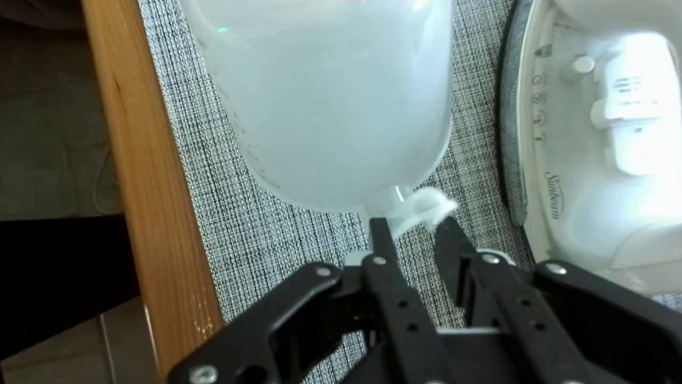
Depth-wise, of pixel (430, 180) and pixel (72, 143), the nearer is pixel (430, 180).
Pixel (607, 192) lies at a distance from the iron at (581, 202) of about 0.016 m.
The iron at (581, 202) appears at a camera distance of 0.251 m.
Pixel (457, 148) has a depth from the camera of 0.277 m.
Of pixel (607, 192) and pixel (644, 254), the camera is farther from pixel (607, 192).
